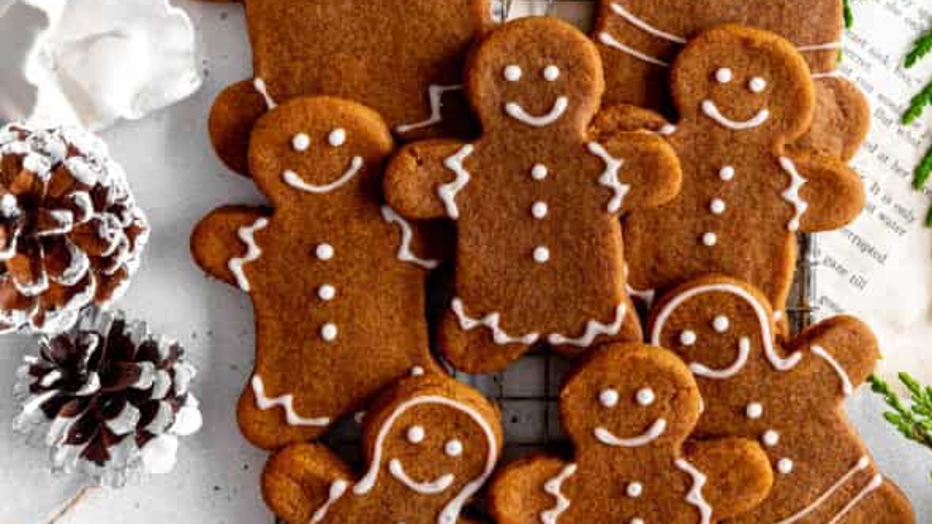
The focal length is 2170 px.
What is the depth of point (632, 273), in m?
0.563
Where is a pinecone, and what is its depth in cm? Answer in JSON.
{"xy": [108, 398], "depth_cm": 55.7}
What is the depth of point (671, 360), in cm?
55.0
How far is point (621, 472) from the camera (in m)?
0.554
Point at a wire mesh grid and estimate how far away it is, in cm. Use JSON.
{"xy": [534, 420], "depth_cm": 57.7}
